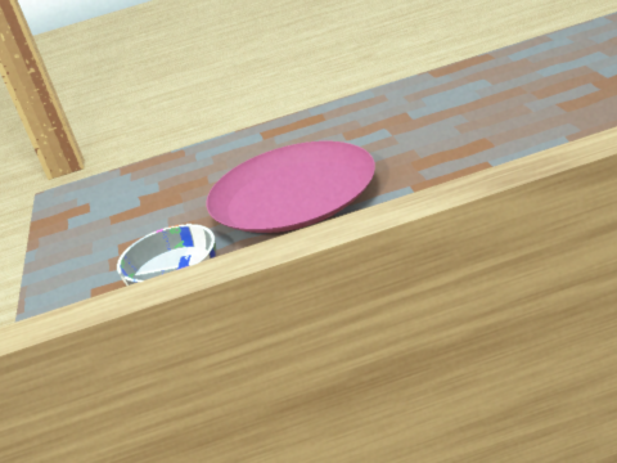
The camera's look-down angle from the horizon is 30 degrees.
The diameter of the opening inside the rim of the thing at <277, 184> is 201 millimeters.
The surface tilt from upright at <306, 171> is 90 degrees.
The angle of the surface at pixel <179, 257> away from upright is 90 degrees.
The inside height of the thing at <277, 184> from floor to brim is 18 millimeters.
